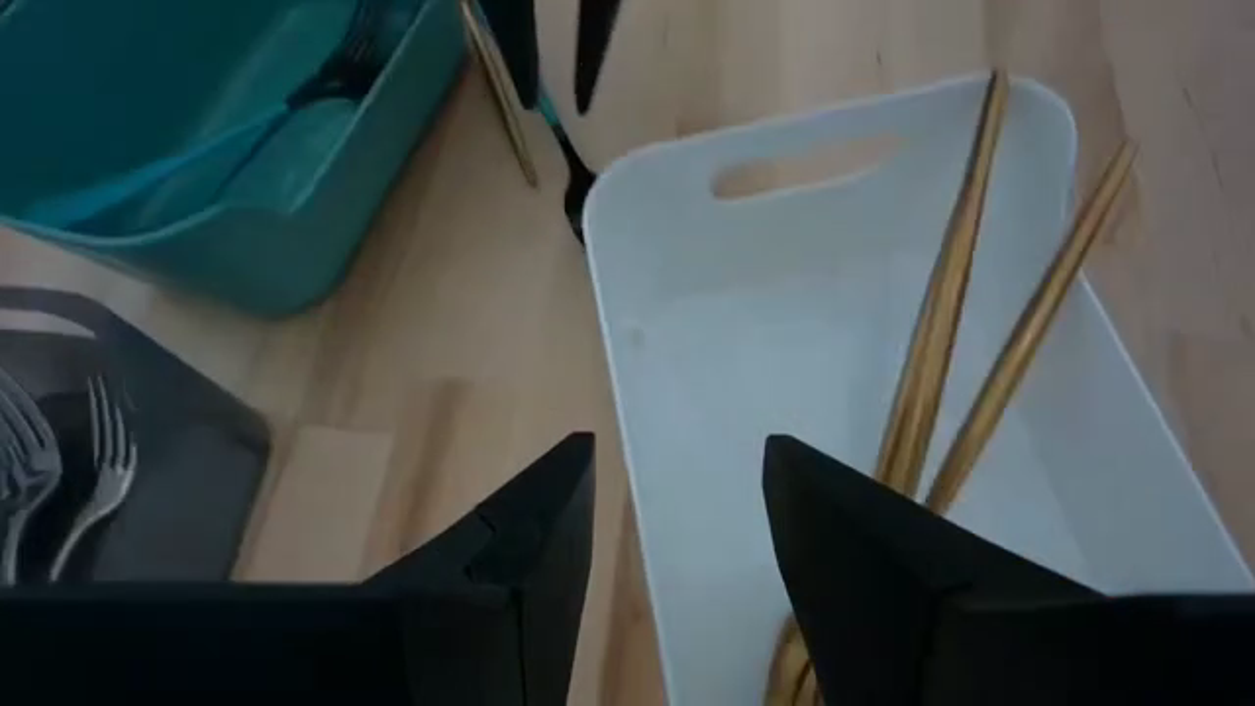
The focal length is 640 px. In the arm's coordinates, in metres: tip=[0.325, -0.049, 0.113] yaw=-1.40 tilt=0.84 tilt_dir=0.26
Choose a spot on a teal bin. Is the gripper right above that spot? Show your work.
Teal bin: pixel (132, 75)
Where the gripper would land: (697, 578)
Gap right in the picture ≈ -0.260 m
Gap up in the picture ≈ 0.230 m
Picture right, in the arm's axes = (cos(yaw), sin(yaw)) = (cos(-1.40), sin(-1.40)) = (0.170, -0.985)
Picture up, in the arm's axes = (-sin(yaw), cos(yaw)) = (0.985, 0.170)
Move = gap right * picture right + gap up * picture up = -0.260 * (0.170, -0.985) + 0.230 * (0.985, 0.170) = (0.182, 0.295) m
Goal = tip + move = (0.325, -0.049) + (0.182, 0.295) = (0.507, 0.246) m
Distance to move = sqrt(0.182^2 + 0.295^2) = 0.347 m
Lined up (within 0.02 m)? 0.347 >= 0.02, so no
